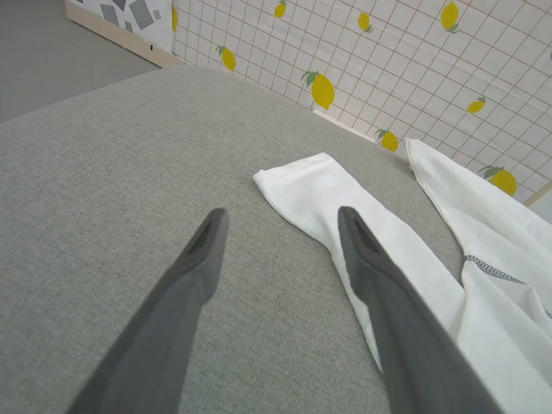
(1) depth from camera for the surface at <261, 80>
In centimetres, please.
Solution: Approximately 91.9 cm.
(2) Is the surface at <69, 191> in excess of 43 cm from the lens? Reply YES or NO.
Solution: NO
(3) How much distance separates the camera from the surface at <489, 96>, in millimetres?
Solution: Its depth is about 697 mm.
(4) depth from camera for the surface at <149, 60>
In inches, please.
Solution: 41.9 in or so.
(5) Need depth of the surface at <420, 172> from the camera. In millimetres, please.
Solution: It's 339 mm away.
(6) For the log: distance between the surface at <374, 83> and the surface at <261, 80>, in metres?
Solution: It's about 0.357 m.
